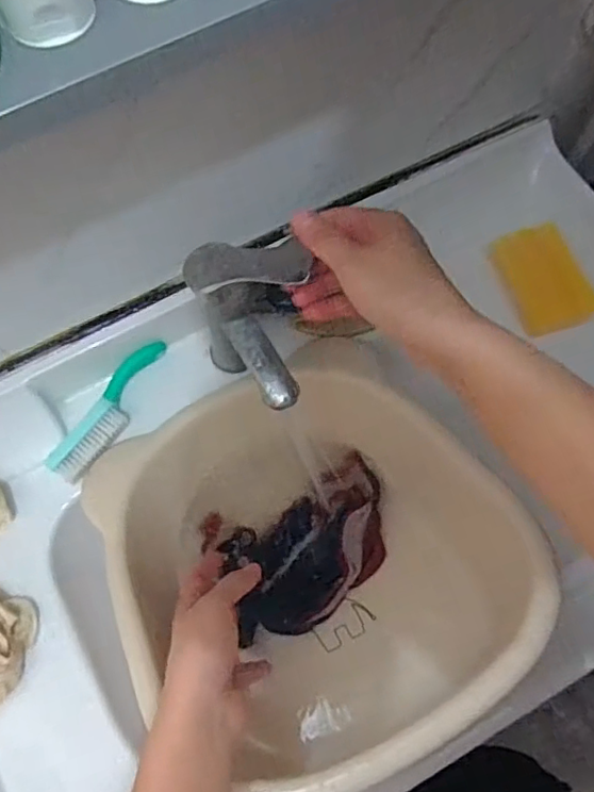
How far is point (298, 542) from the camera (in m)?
0.57
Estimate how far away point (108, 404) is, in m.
0.58
